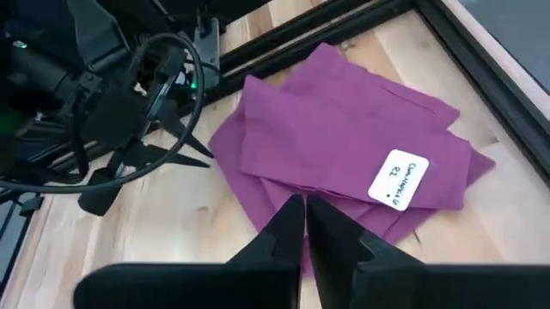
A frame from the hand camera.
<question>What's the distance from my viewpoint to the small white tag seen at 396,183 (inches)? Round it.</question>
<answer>Somewhere near 10 inches.</answer>
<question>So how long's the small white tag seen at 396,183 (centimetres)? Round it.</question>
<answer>I'd put the small white tag seen at 396,183 at 5 centimetres.</answer>
